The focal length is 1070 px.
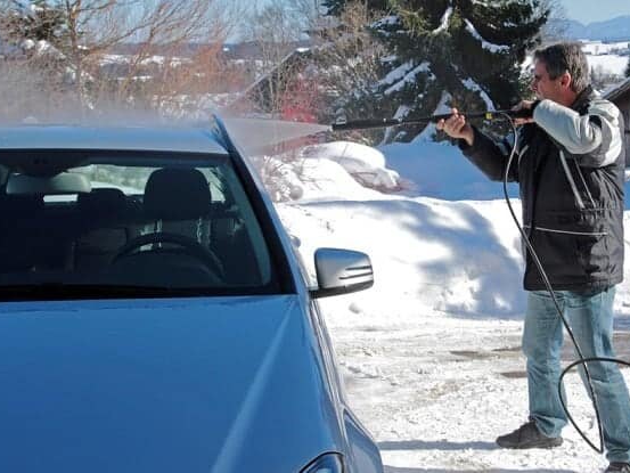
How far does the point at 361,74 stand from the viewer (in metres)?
38.8

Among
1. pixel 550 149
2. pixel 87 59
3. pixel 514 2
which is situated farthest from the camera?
pixel 514 2

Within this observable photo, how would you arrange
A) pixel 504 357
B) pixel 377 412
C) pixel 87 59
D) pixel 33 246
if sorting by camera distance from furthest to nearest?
pixel 87 59 > pixel 504 357 > pixel 377 412 > pixel 33 246

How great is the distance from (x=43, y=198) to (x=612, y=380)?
2.36 m

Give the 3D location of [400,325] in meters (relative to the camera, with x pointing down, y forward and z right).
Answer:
(0.71, 8.55, 0.68)

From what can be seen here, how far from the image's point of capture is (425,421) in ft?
18.0

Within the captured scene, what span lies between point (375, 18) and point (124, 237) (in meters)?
35.6

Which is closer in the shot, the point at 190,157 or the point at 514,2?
the point at 190,157

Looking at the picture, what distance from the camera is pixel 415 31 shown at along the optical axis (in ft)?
119

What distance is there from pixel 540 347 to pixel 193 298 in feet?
6.88

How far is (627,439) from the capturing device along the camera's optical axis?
14.3ft

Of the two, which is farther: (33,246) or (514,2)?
(514,2)

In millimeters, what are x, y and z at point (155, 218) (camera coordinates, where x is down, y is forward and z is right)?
(-63, 3723, -553)

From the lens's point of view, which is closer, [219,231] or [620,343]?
[219,231]

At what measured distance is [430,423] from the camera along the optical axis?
5.44 m

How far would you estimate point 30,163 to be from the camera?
3.79 meters

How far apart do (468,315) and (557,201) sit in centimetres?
476

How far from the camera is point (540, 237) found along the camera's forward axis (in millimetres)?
4478

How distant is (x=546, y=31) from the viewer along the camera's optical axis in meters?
43.3

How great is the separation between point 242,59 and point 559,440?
79.0ft

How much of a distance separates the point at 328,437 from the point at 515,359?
483 centimetres

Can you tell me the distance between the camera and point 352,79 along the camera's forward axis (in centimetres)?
3877

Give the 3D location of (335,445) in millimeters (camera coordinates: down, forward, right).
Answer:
(460, 2365, 45)
